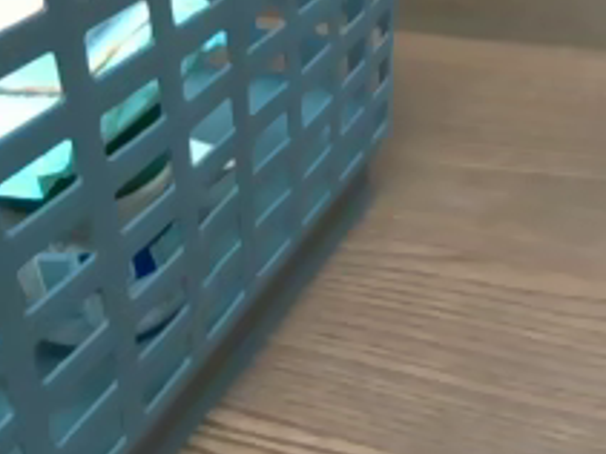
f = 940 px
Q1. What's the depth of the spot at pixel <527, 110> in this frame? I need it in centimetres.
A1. 54.2 centimetres

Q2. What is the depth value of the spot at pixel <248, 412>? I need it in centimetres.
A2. 35.9 centimetres

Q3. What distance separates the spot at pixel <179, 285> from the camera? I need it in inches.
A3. 12.9 inches

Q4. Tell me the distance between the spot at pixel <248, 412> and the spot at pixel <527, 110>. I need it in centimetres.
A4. 27.5 centimetres

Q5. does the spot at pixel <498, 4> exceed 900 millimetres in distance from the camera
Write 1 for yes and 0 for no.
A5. 0

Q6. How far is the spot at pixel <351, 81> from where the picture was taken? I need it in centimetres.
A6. 40.9 centimetres

